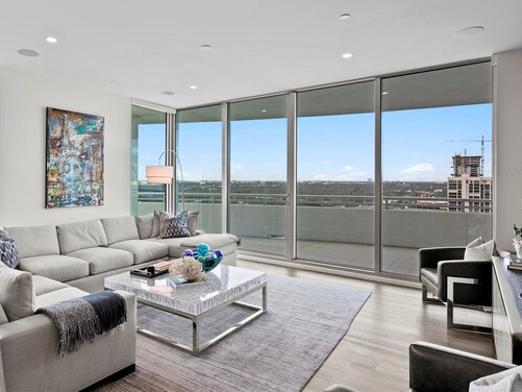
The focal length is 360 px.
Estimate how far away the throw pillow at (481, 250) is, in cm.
331.4
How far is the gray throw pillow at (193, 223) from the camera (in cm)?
559.0
